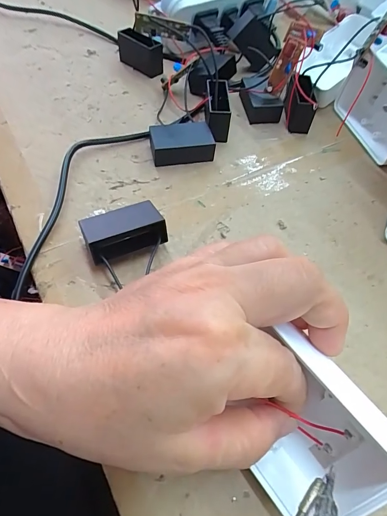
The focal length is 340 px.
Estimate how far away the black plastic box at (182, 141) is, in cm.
27.2
